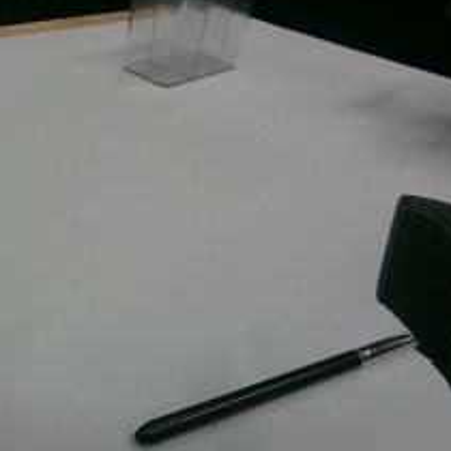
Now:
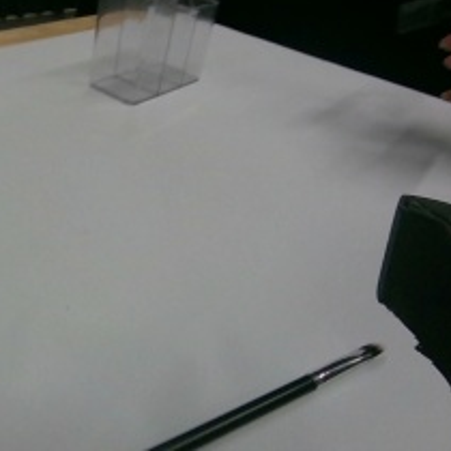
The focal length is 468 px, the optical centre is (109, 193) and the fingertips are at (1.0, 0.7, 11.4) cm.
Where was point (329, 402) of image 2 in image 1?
[375, 381]
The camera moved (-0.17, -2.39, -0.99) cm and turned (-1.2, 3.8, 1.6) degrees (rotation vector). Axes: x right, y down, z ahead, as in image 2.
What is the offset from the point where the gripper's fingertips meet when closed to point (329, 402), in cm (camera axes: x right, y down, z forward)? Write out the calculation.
Match in image 1: (375, 381)
Lens distortion: small
With the camera's turn undone = (375, 381) rotated by (1.2, -3.8, -1.6) degrees = (338, 357)
Parallax in y = 357 - 402 = -45 px
Pixels from centre = 357 - 193 = 164 px
Depth = (focal length * move down - pixels from centre * move ahead) / parallax = (468 * (-2.39) - 164 * (-0.99)) / (-45) = (-1118.52 - (-162.36)) / (-45) = -956.16 / (-45) = 21.2 cm
Right of the camera = (x - centre x) * depth / focal length = (329 - 109) * 21.2 / 468 = 10.0 cm
Down from the camera = (y - centre y) * depth / focal length = (402 - 193) * 21.2 / 468 = 9.5 cm
From the fingertips = (right, down, depth) - fingertips = (10.0, 9.5, 21.2) - (1.0, 0.7, 11.4) = (9.0, 8.8, 9.8) cm
Would the fingertips close on that exact spot? no
